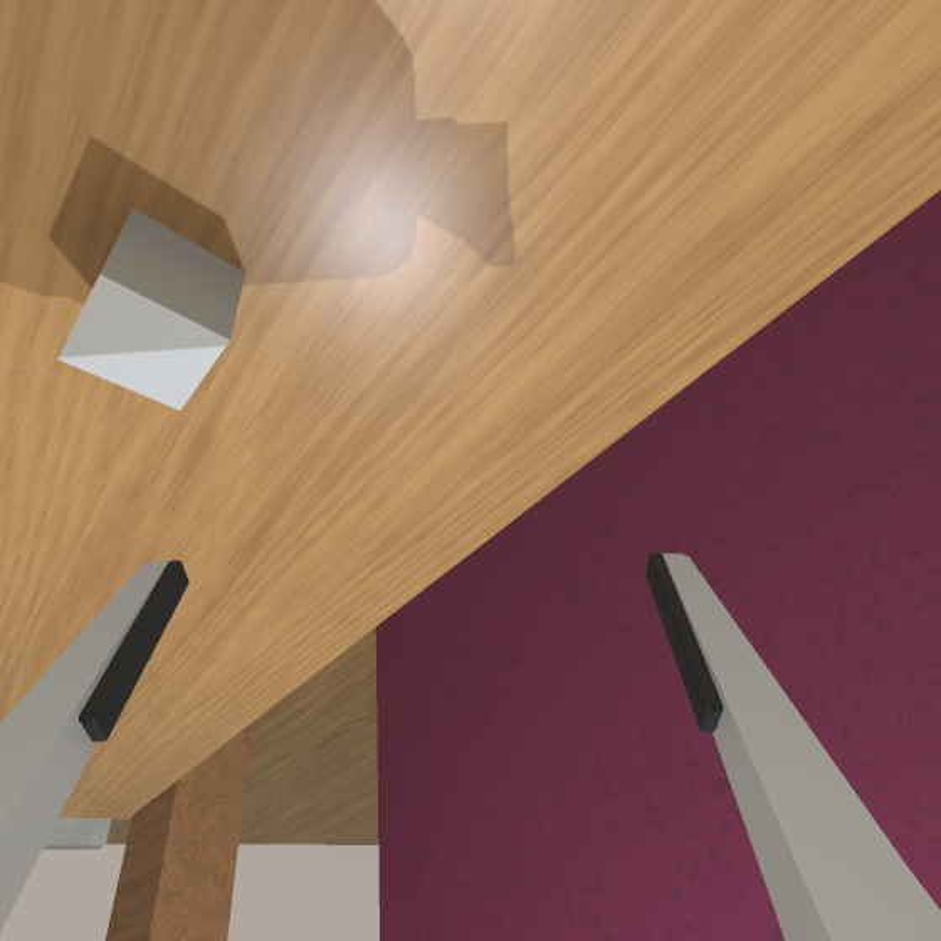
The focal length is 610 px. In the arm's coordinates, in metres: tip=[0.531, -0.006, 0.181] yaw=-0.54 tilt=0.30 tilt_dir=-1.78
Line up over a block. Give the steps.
Block: pixel (155, 313)
Spot straight below the gripper: (396, 240)
Error right in the picture ≈ -0.063 m
Error up in the picture ≈ 0.003 m
Picture right, in the arm's axes = (cos(yaw), sin(yaw)) = (cos(-0.54), sin(-0.54)) = (0.858, -0.514)
Picture up, in the arm's axes = (-sin(yaw), cos(yaw)) = (0.514, 0.858)
Move = error right * picture right + error up * picture up = -0.063 * (0.858, -0.514) + 0.003 * (0.514, 0.858) = (-0.053, 0.035) m
Target = tip + move = (0.531, -0.006) + (-0.053, 0.035) = (0.478, 0.029) m
Length of the move = sqrt((-0.053)^2 + 0.035^2) = 0.064 m
Lined up before the move (within 0.02 m)? 0.064 >= 0.02, so no
